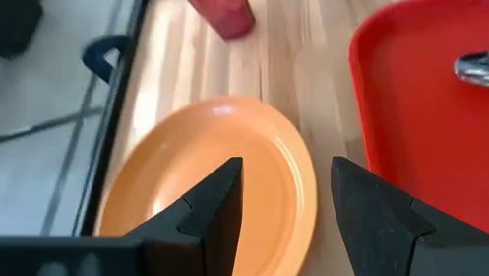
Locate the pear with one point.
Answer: I'd need a view that shows the pear, and this one doesn't.
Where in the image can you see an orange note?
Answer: I can't find the orange note in this picture.
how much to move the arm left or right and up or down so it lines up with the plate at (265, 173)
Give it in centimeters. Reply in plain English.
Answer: Just 1 centimeter left and 12 centimeters down.
